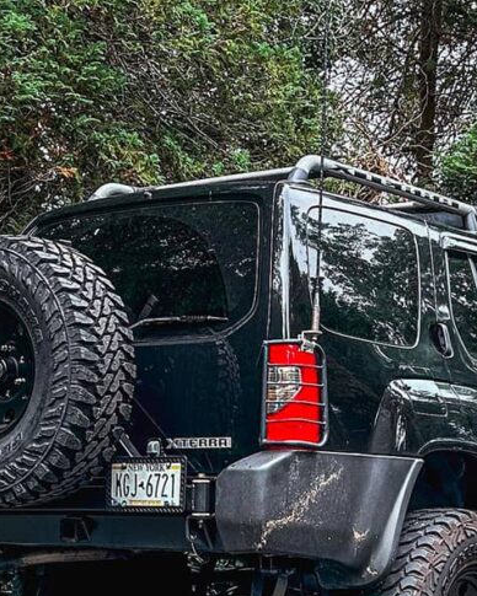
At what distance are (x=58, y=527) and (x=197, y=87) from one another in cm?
699

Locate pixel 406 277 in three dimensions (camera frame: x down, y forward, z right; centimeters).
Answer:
(-8, 469, 64)

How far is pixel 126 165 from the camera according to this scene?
959cm

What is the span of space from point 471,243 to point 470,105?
48.3ft

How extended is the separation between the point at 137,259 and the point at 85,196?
518cm

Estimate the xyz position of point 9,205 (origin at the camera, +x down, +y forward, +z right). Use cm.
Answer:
(-70, 990, -177)

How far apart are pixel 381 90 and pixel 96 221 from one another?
15.1 m

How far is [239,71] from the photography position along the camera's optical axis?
10.9 metres

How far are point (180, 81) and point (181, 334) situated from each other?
660cm

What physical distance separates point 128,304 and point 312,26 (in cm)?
927

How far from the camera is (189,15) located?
1026cm

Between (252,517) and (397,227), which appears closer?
(252,517)

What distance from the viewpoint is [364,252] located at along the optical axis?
4.56 meters

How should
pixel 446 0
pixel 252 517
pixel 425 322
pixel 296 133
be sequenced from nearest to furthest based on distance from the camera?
pixel 252 517, pixel 425 322, pixel 296 133, pixel 446 0

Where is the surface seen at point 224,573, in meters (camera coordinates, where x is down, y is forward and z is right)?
(1.05, 4.69, -0.06)

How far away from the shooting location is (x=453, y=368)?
4686 mm

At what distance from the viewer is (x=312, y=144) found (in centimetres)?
1196

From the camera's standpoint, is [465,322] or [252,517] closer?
[252,517]

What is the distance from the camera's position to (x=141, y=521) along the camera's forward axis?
4231 mm

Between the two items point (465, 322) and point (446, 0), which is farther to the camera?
point (446, 0)

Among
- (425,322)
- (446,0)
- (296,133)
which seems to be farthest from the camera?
(446,0)

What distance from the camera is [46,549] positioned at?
14.9 feet

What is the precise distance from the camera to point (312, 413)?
403 cm
